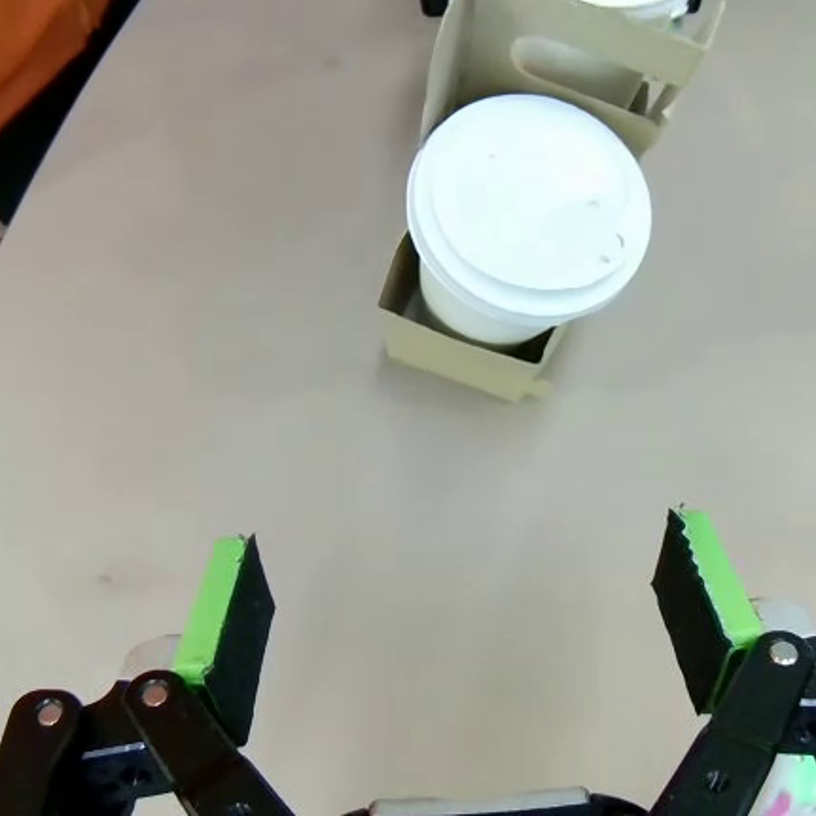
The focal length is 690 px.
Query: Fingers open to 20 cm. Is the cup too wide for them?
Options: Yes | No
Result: No
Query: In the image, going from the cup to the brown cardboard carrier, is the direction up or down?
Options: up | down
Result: up
